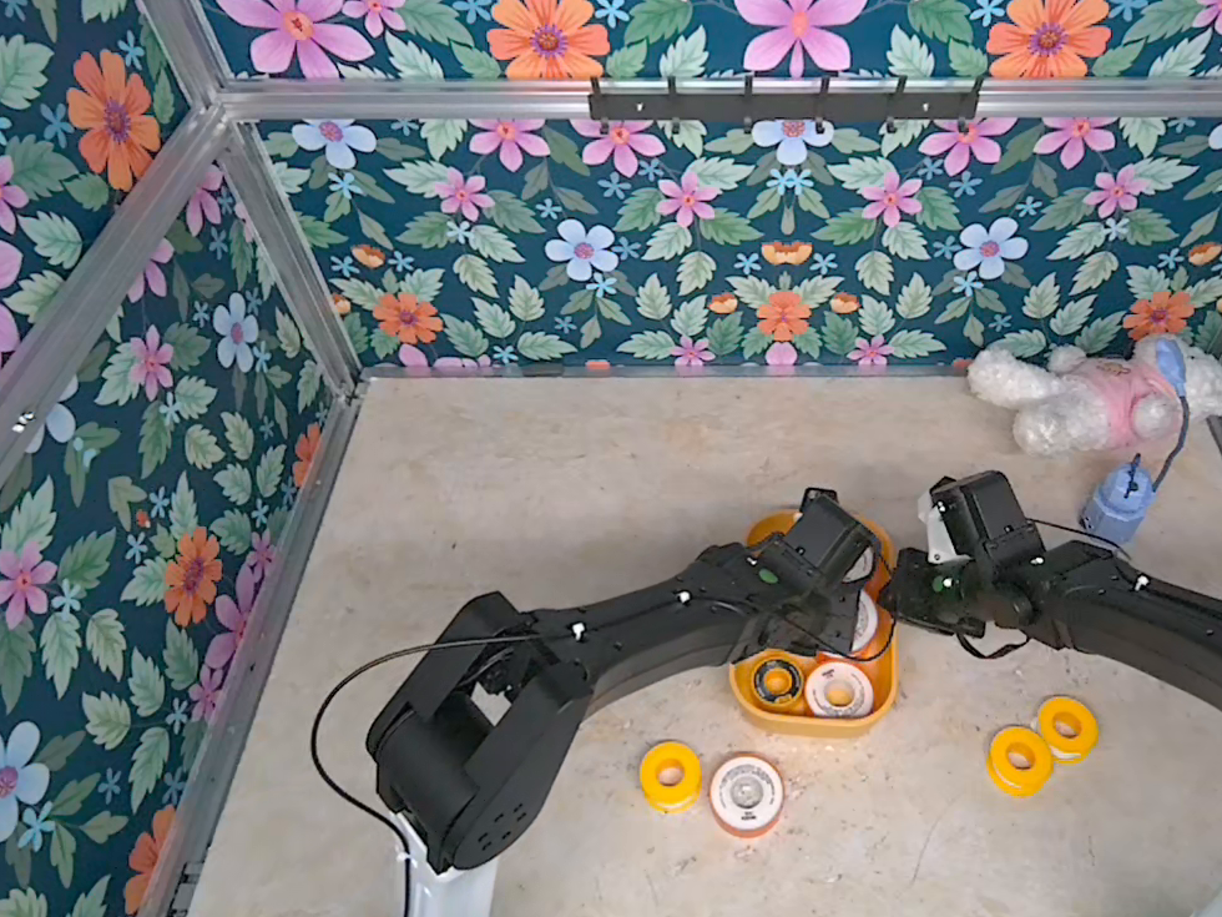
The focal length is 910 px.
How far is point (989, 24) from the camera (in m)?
0.905
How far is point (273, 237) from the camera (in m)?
1.069
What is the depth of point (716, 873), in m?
0.835
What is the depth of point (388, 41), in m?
0.913
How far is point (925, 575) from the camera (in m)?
0.852
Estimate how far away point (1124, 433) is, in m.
1.073
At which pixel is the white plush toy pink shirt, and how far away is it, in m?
(1064, 402), 1.055 m
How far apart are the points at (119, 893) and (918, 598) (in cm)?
79.0
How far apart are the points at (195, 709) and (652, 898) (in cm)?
52.4
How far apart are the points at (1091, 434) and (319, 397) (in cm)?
98.6
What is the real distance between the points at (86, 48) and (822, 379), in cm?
84.7
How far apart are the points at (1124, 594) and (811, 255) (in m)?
0.630
